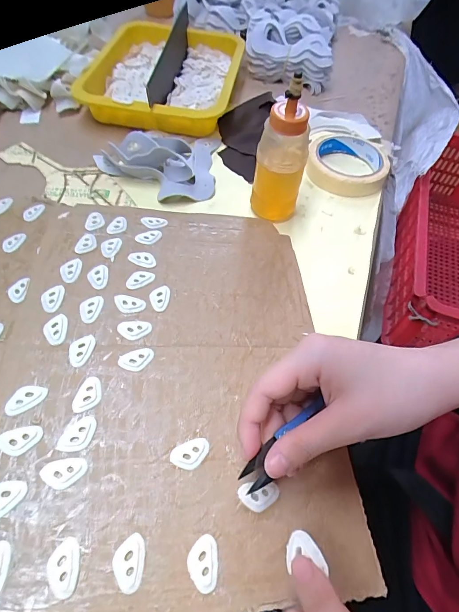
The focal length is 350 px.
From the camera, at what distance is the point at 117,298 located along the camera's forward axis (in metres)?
0.29

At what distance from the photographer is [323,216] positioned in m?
0.40

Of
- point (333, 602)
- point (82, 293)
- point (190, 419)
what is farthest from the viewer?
point (82, 293)

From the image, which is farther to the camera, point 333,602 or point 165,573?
point 165,573

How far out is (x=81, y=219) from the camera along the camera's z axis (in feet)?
1.11

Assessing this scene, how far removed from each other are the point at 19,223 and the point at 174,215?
0.16m

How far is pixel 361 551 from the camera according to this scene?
0.21 meters

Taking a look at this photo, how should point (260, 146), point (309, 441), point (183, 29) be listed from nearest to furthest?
1. point (309, 441)
2. point (260, 146)
3. point (183, 29)

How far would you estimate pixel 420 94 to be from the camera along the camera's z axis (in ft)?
2.29

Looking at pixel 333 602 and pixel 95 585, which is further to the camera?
pixel 95 585

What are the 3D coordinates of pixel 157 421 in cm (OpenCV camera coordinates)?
(-5.0, 8.0, 24.0)

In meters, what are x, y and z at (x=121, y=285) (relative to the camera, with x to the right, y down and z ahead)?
(-0.092, -0.018, 0.299)

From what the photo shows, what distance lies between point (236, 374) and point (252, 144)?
1.042 feet

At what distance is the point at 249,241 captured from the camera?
14.12 inches

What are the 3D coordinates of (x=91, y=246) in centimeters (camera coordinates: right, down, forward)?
(-12.5, -5.4, 31.7)

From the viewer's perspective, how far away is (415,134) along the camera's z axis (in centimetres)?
74.9

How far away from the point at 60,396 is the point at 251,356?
0.464 feet

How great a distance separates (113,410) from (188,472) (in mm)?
66

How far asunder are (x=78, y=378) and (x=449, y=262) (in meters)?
0.94

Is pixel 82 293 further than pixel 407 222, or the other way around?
pixel 407 222

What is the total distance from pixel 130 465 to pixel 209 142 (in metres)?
0.38

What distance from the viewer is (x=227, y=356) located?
27.8 centimetres

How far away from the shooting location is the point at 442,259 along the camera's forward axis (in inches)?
35.16
